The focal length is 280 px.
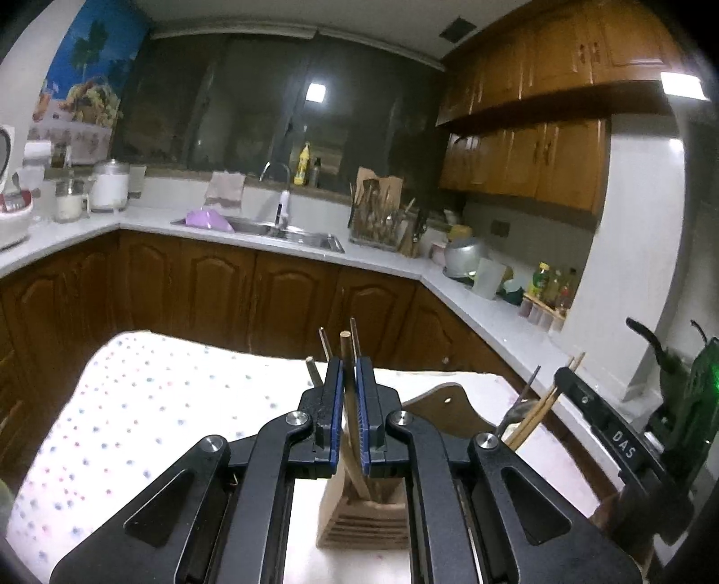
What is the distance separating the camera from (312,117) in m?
1.516

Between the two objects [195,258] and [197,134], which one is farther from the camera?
[197,134]

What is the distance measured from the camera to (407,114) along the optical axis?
5.158 ft

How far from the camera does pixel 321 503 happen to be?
0.731ft

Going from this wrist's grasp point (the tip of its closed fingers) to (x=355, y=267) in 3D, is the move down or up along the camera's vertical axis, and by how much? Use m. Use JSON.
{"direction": "up", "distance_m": 0.150}

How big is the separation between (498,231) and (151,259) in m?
1.835

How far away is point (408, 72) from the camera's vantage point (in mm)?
1452

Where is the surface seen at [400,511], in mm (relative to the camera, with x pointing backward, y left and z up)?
(-149, -39, -154)

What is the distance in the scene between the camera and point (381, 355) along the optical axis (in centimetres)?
133.6

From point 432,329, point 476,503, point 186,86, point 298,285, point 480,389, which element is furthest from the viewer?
point 186,86

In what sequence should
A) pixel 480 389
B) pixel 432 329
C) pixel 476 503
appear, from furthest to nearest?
pixel 432 329
pixel 480 389
pixel 476 503

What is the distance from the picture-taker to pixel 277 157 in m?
1.568

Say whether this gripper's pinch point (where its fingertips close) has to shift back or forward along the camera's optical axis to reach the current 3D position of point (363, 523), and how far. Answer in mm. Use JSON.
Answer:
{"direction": "forward", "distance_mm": 27}

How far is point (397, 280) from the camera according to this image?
3.956 feet

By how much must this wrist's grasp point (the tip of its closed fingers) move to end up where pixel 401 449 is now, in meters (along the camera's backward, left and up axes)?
(0.060, -0.016, -0.010)

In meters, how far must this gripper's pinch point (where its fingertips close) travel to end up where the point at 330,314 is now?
1.093

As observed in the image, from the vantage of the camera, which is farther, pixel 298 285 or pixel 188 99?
pixel 188 99

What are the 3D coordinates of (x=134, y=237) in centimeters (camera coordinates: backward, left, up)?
(-95.3, 94.3, 25.7)

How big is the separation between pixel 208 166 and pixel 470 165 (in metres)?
1.615

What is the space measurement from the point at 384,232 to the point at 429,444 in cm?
150.5

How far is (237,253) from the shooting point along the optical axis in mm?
1065

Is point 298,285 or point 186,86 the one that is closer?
point 298,285

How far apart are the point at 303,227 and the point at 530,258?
49.98 inches

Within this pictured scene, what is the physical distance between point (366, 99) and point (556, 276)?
5.113ft

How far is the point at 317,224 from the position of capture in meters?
1.588

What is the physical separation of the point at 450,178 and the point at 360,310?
3.381 ft

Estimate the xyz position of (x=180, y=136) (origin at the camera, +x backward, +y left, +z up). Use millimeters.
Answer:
(-1404, 1123, 1076)
